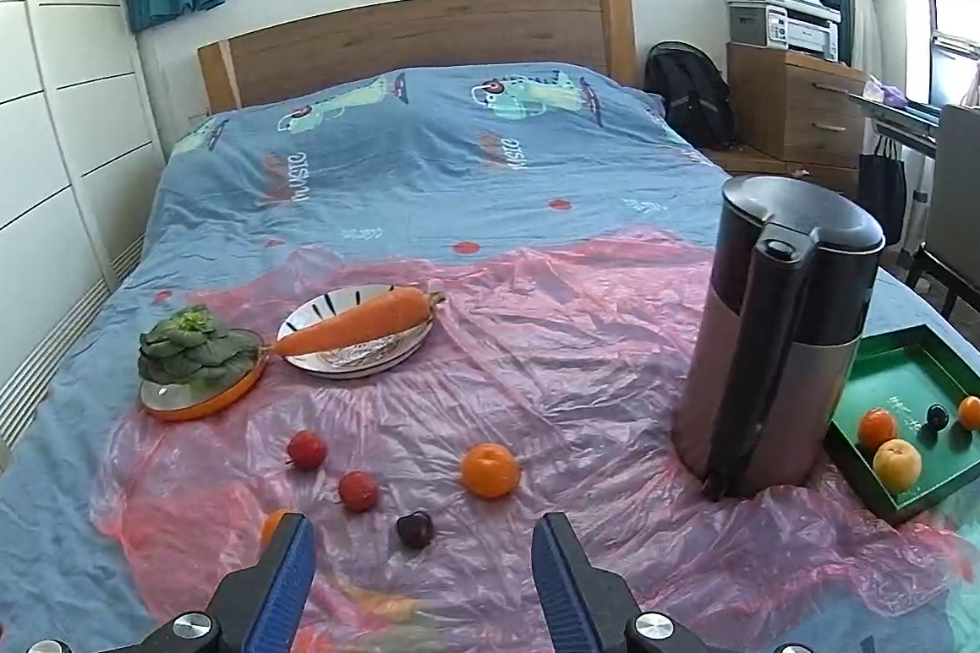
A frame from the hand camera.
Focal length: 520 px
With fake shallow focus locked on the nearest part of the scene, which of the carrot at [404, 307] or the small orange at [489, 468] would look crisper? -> the small orange
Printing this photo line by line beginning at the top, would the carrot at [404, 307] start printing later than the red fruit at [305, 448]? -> no
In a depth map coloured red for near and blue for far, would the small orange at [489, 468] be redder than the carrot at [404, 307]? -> yes
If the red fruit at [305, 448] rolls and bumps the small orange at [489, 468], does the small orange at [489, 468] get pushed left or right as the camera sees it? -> right
